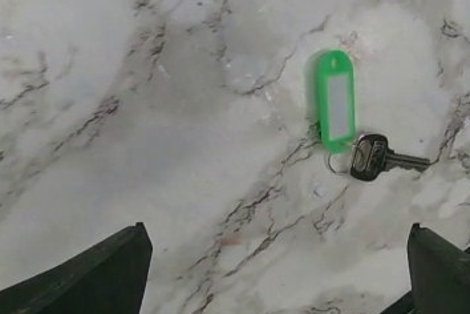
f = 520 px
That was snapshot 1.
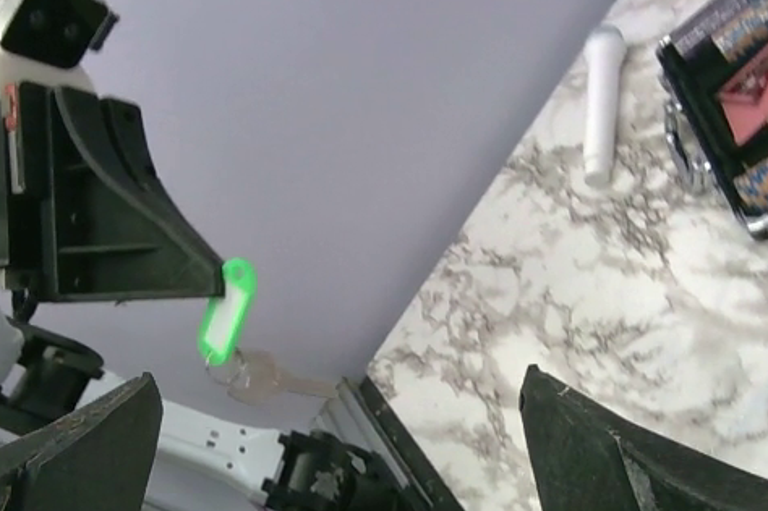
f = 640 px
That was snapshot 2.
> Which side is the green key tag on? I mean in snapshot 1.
Right.
